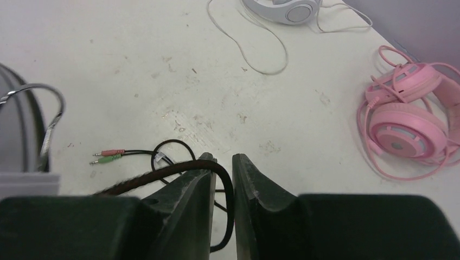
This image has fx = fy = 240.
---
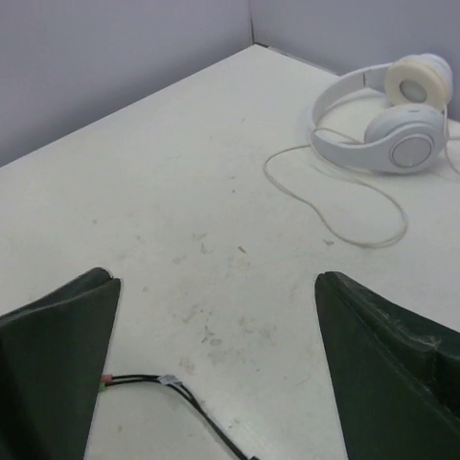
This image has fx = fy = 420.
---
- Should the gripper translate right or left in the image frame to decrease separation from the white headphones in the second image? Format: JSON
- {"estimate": "right"}
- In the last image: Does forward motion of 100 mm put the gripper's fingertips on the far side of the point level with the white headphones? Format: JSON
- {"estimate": false}
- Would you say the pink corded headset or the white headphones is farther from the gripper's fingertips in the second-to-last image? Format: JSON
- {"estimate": "white headphones"}
